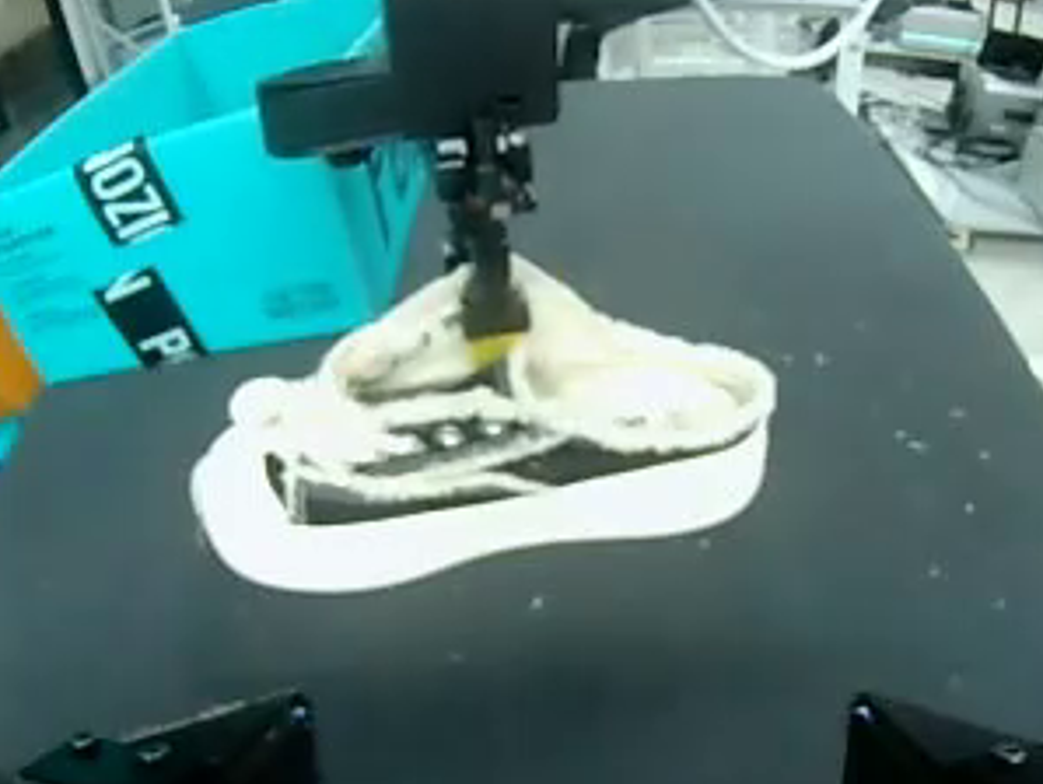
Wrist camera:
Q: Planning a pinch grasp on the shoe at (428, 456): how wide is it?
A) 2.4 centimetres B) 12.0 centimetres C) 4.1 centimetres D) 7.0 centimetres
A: B
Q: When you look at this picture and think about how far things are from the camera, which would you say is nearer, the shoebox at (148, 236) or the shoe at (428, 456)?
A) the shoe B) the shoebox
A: A
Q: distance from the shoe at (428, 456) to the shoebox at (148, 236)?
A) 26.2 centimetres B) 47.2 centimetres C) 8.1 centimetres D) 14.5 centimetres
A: A
